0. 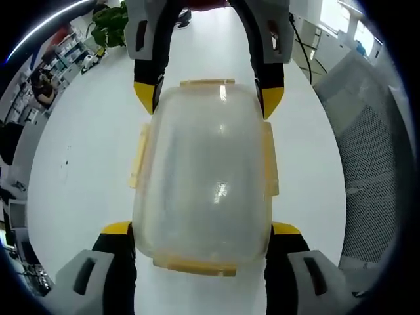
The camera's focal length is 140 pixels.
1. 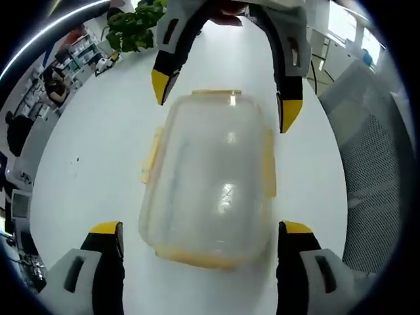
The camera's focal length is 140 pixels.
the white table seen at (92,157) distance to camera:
10 inches
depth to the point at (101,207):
8 inches
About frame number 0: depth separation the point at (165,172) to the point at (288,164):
2 inches
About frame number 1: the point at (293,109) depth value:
4 inches
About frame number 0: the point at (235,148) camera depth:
5 inches
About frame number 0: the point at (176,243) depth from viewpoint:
4 inches
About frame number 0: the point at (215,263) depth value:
3 inches
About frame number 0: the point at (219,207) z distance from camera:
4 inches
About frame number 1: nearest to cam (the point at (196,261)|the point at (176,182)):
the point at (196,261)
